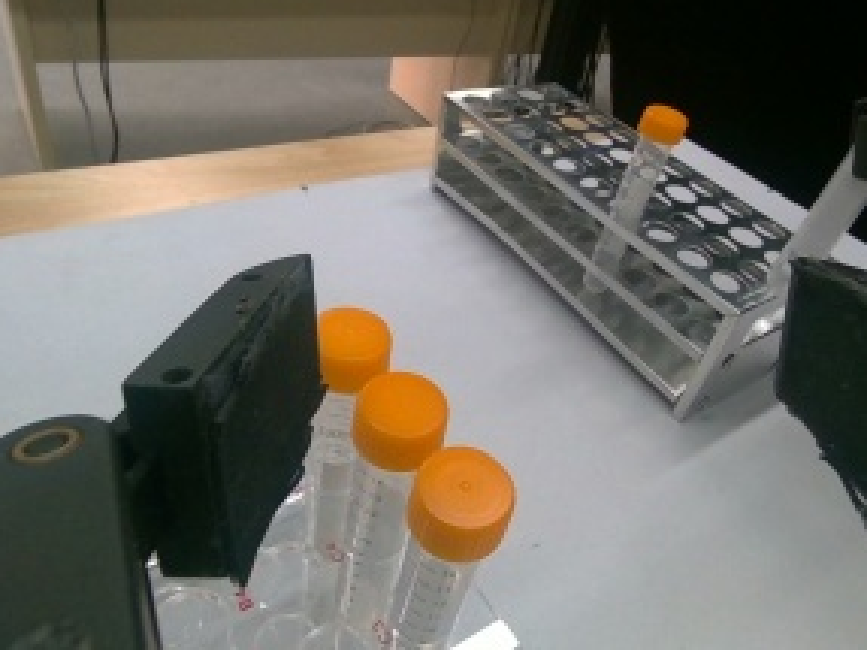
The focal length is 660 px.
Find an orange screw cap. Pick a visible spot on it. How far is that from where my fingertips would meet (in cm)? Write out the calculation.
Where the fingertips would meet: pixel (541, 299), depth ≈ 11.2 cm
Orange screw cap: pixel (463, 488), depth ≈ 13.1 cm
Forward = object depth − fingertip depth = 13.1 − 11.2 = 1.9 cm
Right of the fingertips ≈ -1.4 cm
Down from the fingertips ≈ 3.8 cm
Total distance = √(forward² + right² + down²) = √(1.9² + (-1.4)² + 3.8²) = 4.5 cm
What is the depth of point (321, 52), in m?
1.635
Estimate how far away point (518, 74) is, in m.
1.935
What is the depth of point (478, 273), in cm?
40.5
